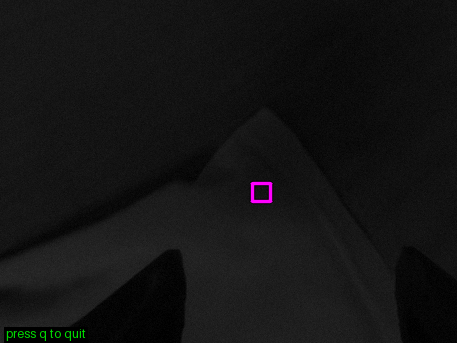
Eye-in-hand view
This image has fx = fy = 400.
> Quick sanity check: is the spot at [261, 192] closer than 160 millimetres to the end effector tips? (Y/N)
Y.
